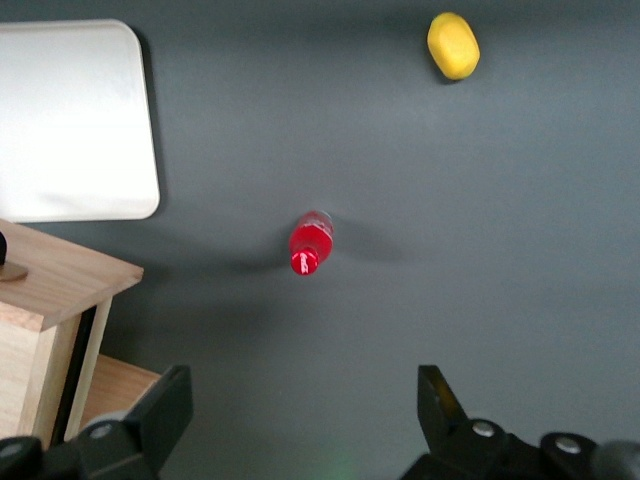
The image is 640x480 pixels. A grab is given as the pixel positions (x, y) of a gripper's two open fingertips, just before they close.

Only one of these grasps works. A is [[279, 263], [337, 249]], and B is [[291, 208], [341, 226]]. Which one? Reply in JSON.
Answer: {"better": "A", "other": "misses"}

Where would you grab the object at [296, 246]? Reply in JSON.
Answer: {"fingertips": [[283, 243], [333, 256]]}

